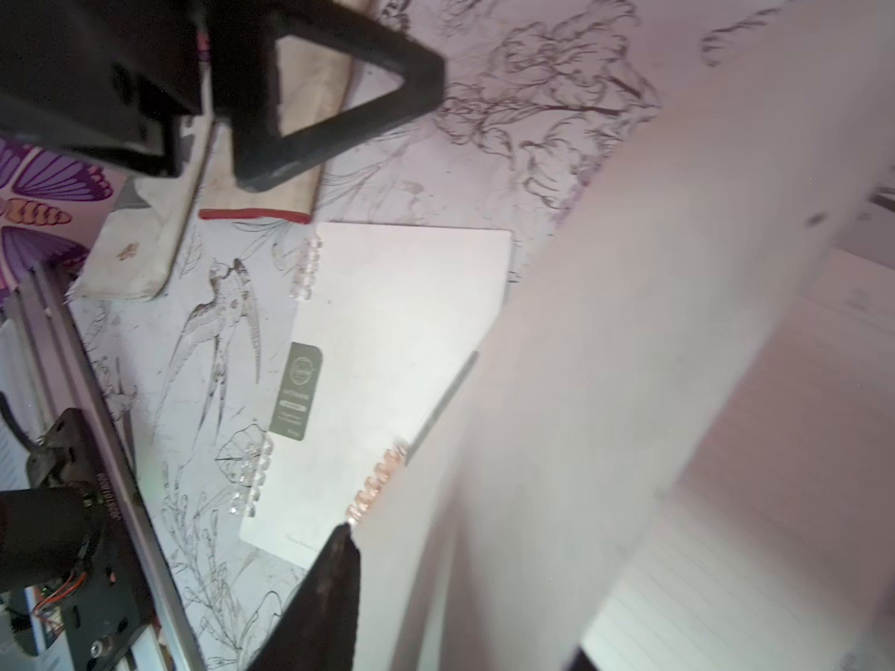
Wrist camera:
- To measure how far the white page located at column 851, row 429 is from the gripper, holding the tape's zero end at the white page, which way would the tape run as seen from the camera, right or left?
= left
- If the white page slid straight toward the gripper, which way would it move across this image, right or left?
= left
